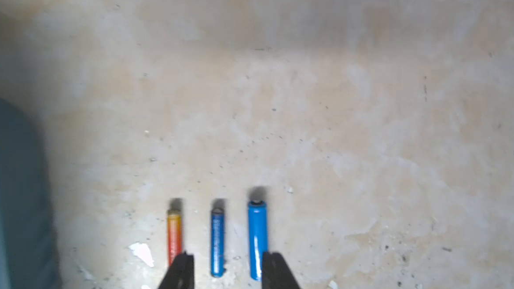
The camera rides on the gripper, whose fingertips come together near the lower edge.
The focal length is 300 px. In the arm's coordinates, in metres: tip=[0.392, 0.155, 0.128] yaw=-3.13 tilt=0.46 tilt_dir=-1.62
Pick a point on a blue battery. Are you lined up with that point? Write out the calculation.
Blue battery: pixel (218, 239)
Going straight down, the gripper lands at: (209, 178)
Offset right in the image ≈ 0.006 m
Offset up in the image ≈ -0.037 m
Image right, in the arm's axes = (cos(yaw), sin(yaw)) = (cos(-3.13), sin(-3.13)) = (-1.000, -0.012)
Image up, in the arm's axes = (-sin(yaw), cos(yaw)) = (0.012, -1.000)
Move = offset right * image right + offset up * image up = 0.006 * (-1.000, -0.012) + (-0.037) * (0.012, -1.000) = (-0.006, 0.037) m
New position = tip + move = (0.392, 0.155) + (-0.006, 0.037) = (0.386, 0.192) m
Length of the move = sqrt((-0.006)^2 + 0.037^2) = 0.037 m
Lined up (within 0.02 m)? 0.037 >= 0.02, so no
